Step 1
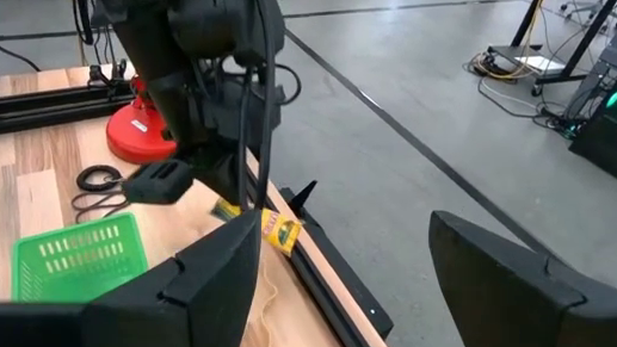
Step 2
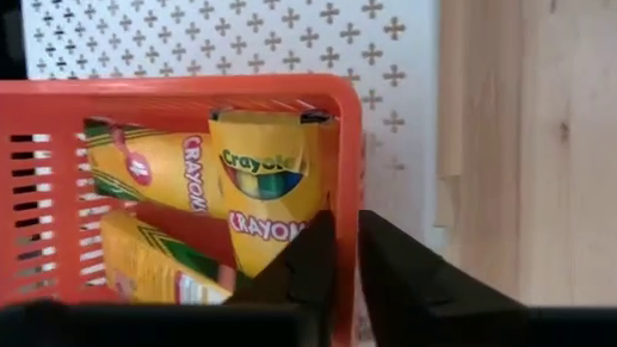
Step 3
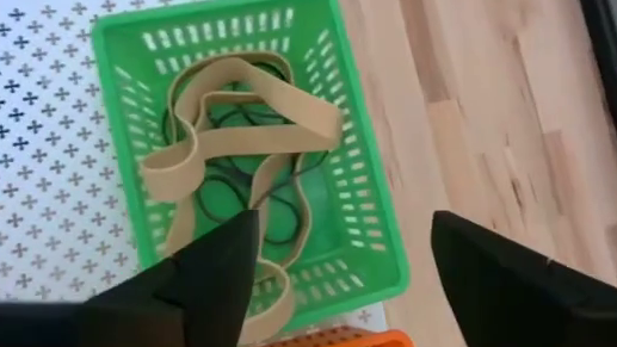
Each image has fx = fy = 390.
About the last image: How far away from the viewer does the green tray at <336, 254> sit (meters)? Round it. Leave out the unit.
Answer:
0.2
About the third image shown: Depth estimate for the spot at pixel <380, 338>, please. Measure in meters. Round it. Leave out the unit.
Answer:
0.2
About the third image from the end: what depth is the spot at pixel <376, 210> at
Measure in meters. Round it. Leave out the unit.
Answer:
1.8
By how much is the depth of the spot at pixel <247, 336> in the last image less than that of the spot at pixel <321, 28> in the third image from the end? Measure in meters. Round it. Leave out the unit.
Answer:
3.2
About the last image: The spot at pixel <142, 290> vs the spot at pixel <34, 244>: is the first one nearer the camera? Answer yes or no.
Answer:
yes
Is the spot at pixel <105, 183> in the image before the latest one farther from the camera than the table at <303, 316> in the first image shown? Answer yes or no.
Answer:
no
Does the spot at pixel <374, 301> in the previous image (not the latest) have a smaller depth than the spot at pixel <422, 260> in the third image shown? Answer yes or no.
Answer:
yes
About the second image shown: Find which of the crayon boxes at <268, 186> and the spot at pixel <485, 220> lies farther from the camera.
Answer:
spot at pixel <485, 220>
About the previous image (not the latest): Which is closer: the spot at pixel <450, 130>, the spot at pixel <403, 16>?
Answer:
spot at pixel <403, 16>
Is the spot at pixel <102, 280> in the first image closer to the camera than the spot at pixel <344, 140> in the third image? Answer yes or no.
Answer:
no
